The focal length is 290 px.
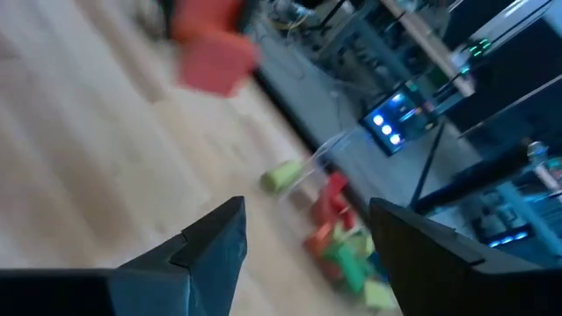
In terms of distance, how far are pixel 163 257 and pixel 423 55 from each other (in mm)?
2988

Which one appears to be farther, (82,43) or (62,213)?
(82,43)

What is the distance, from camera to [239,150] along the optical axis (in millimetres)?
425

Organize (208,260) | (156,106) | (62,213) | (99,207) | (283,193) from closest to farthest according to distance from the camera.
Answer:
1. (208,260)
2. (62,213)
3. (99,207)
4. (156,106)
5. (283,193)

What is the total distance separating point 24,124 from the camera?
0.896 ft

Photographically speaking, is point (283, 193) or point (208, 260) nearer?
point (208, 260)

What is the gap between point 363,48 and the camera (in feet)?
9.278

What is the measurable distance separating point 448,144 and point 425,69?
1503 mm

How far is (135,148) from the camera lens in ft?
1.077

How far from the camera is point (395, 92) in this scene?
8.376ft

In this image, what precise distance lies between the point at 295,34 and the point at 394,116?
4.467 feet

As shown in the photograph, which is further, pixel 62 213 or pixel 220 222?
pixel 62 213

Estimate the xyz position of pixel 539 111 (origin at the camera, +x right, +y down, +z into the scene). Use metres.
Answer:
(2.856, -0.515, 3.083)

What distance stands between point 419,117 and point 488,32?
52.68 inches

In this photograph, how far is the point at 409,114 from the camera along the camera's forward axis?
8.436ft

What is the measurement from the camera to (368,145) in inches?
102.12

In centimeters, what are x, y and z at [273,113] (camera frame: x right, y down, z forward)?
(-1.2, -8.2, 52.6)

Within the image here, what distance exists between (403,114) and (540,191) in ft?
4.859

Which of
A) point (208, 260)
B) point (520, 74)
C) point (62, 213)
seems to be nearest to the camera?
point (208, 260)

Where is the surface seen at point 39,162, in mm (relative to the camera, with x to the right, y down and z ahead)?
(-222, 4, 263)

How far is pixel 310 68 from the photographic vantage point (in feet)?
9.373

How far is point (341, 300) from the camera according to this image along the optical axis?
385 mm

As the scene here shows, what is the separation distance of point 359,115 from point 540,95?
6.760 feet
